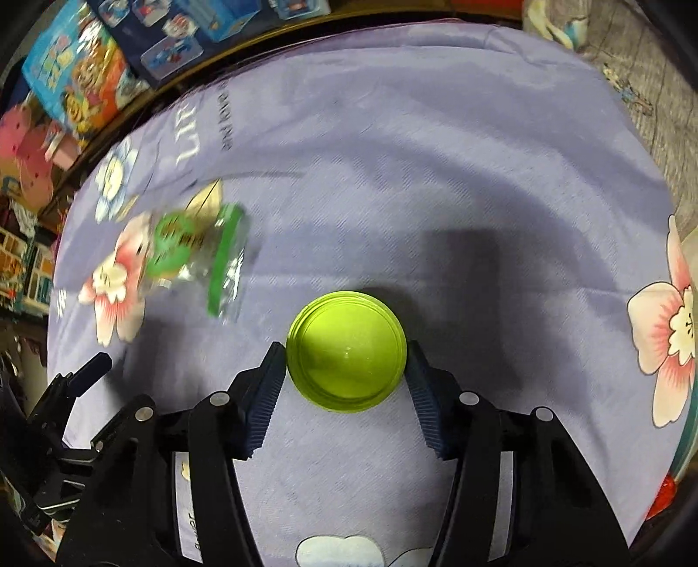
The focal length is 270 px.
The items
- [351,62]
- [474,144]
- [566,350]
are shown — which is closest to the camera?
[566,350]

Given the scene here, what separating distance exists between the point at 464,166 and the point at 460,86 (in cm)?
8.7

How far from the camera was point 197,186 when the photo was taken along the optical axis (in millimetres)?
178

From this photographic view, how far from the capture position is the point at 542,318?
124mm

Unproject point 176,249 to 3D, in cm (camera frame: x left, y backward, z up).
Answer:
(10.9, -14.8, 2.0)

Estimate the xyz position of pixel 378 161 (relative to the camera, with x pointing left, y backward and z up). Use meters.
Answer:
(-0.023, -0.169, 0.082)

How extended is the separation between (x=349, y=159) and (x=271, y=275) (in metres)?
0.10

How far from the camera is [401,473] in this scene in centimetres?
12.0

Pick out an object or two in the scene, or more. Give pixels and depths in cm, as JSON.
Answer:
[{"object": "lime-green lid", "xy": [347, 351], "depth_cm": 12.2}]

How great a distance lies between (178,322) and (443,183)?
215 millimetres

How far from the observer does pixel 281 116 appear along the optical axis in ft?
0.67

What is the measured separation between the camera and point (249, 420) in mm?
71

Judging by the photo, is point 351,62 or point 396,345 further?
point 351,62

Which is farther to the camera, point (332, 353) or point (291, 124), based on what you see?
point (291, 124)

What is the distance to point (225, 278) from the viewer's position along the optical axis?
167 millimetres

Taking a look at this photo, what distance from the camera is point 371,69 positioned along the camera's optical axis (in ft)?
0.61

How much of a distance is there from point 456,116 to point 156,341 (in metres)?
0.30

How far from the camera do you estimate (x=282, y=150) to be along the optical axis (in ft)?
0.62
